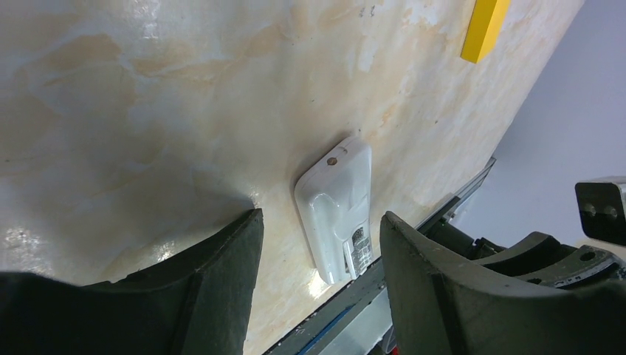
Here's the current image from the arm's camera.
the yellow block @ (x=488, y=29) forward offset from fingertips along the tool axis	0.128 m
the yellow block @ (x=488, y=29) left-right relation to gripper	Right
